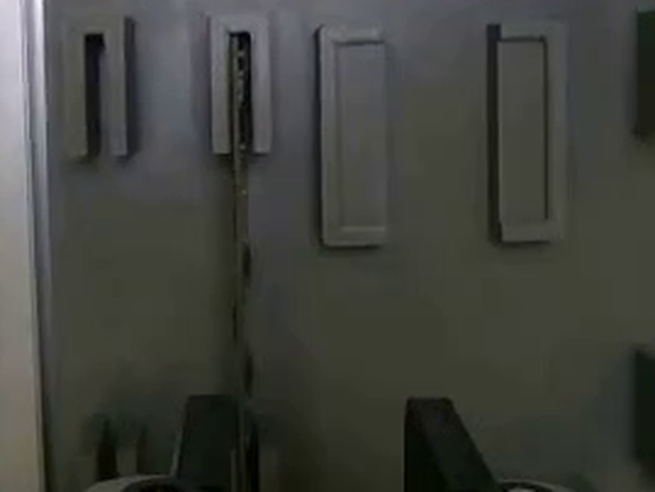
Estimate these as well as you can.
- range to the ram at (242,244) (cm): 25.9
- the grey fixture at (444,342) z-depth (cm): 27.2
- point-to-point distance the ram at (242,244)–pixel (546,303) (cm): 8.6
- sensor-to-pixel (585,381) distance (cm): 27.9
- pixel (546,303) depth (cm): 27.4
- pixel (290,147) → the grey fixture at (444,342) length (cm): 6.9
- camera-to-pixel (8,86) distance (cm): 25.5
